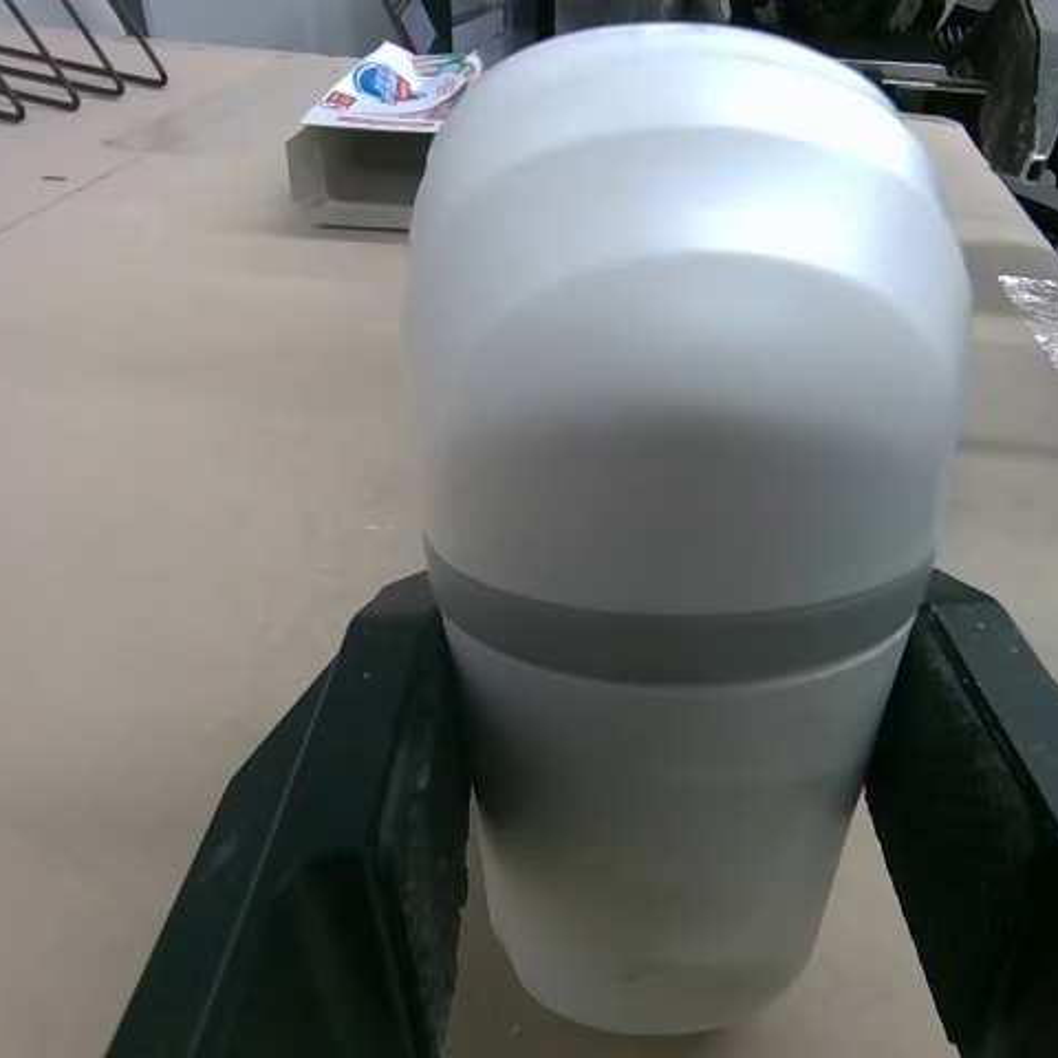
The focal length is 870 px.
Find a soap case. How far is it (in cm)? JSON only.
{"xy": [677, 574], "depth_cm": 6.1}
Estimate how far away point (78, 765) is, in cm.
14.0
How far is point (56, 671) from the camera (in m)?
0.15
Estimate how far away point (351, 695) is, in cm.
6.7
